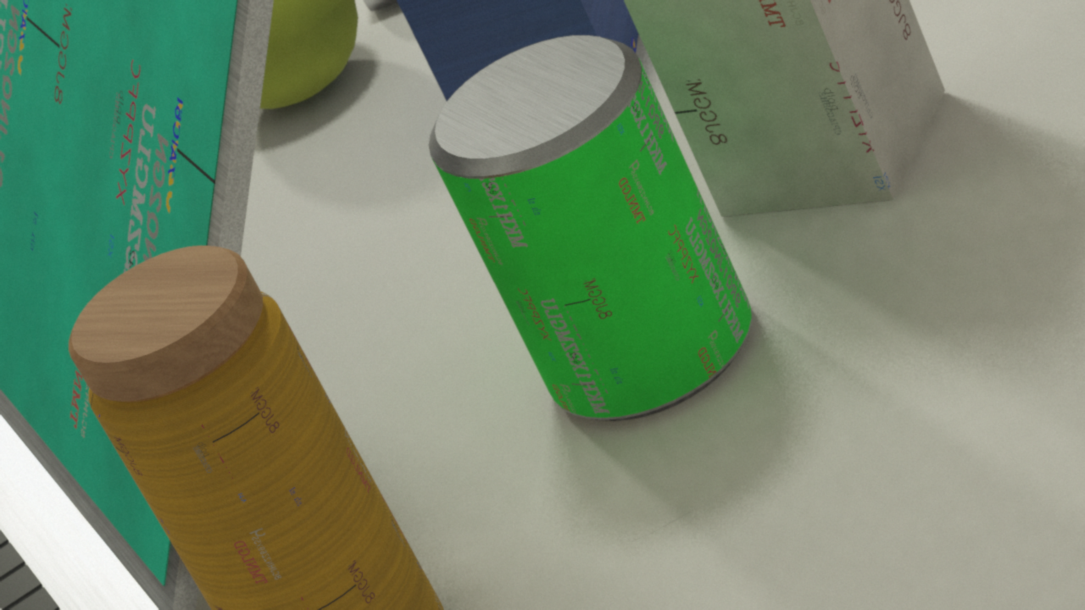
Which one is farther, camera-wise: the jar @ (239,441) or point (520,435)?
Point (520,435) is further away.
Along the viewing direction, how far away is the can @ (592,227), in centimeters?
Close to 105.1 cm.
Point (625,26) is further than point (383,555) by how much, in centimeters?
Just about 28.7 cm.
